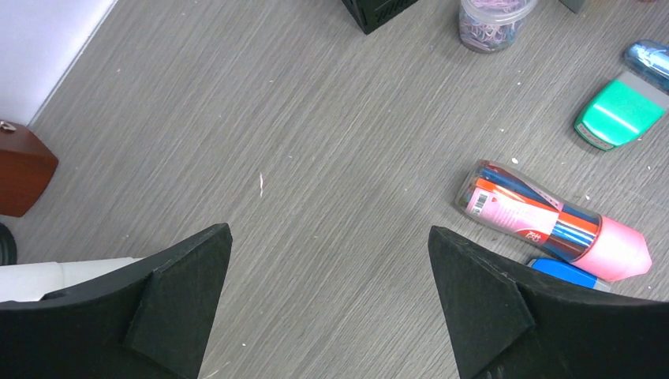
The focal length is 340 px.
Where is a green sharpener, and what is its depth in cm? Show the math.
Position in the image: (628, 106)
Endpoints: (601, 91), (642, 132)
Size in pixels = sqrt((642 - 601)^2 + (132 - 91)^2) = 58 px
Actual size ≈ 4.3 cm
Depth = focal length * actual size / size in pixels = 340 * 4.3 / 58 = 25.2 cm
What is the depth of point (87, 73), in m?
0.441
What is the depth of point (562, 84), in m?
0.294
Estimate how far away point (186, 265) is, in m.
0.105
